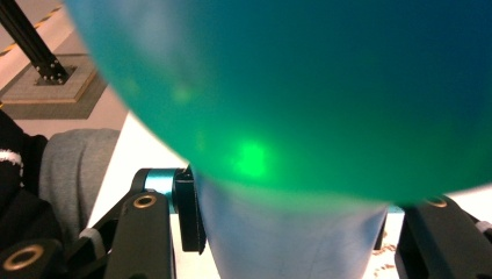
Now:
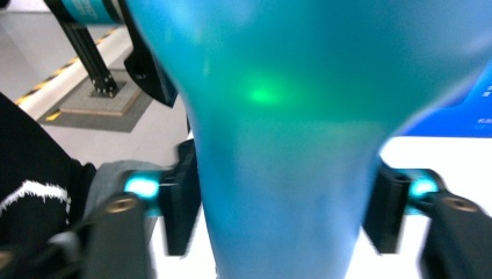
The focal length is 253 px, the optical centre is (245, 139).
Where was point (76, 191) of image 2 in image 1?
[27, 155]
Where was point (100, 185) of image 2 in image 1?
[54, 151]
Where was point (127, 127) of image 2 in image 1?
[83, 113]
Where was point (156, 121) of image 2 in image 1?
[115, 105]
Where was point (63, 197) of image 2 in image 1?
[16, 160]
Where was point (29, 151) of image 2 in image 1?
out of view
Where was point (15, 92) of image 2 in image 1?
out of view
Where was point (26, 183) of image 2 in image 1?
out of view
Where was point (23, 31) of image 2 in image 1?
out of view
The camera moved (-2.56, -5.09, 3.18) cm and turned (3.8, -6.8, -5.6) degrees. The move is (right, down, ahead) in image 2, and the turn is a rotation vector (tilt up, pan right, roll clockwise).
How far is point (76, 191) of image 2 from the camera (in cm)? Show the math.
Match in image 1: (27, 155)
Lens distortion: small
With the camera's turn undone = (27, 155) rotated by (-3.8, 6.8, 5.6) degrees = (73, 152)
Parallax in y = 152 - 191 = -39 px
Pixels from centre = 152 - 139 = 13 px
Depth = (focal length × move down - pixels from centre × move ahead) / parallax = (253 × (-5.09) - 13 × 3.18) / (-39) = (-1287.77 - 41.34) / (-39) = -1329.11 / (-39) = 34.1 cm
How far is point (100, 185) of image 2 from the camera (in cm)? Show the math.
Match in image 1: (54, 151)
Lens distortion: small
With the camera's turn undone = (54, 151) rotated by (-3.8, 6.8, 5.6) degrees = (96, 150)
Parallax in y = 150 - 185 = -35 px
Pixels from centre = 150 - 139 = 11 px
Depth = (focal length × move down - pixels from centre × move ahead) / parallax = (253 × (-5.09) - 11 × 3.18) / (-35) = (-1287.77 - 34.98) / (-35) = -1322.75 / (-35) = 37.8 cm
